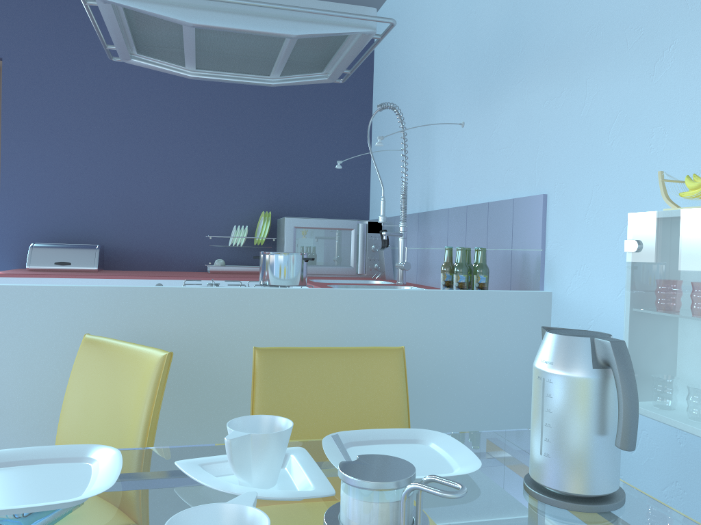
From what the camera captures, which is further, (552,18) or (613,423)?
(552,18)

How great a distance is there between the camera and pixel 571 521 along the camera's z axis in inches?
29.5

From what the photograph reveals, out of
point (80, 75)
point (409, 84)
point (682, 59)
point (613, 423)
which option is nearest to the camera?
point (613, 423)

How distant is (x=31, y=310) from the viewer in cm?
160

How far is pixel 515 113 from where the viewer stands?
2.23 metres

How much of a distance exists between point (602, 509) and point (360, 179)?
3423 mm

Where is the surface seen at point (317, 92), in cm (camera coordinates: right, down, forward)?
(-22, -112, 399)

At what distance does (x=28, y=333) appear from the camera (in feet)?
5.23

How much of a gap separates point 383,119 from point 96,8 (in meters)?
1.85

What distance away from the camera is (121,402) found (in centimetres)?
128

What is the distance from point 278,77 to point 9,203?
2169 millimetres

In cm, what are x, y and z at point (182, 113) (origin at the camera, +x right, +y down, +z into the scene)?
(-105, -93, 378)

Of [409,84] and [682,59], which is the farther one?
[409,84]

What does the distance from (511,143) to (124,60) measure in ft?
4.74

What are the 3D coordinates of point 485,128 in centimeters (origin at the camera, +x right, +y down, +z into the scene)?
(55, -54, 246)

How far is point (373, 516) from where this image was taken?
66 cm

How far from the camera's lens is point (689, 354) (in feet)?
3.99

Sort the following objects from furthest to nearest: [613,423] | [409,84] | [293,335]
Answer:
[409,84]
[293,335]
[613,423]

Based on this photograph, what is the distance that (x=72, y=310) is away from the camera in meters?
1.62

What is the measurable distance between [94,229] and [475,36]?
8.12 ft

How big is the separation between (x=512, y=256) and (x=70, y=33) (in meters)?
2.98

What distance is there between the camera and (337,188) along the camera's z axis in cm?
404

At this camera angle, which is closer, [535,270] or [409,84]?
[535,270]
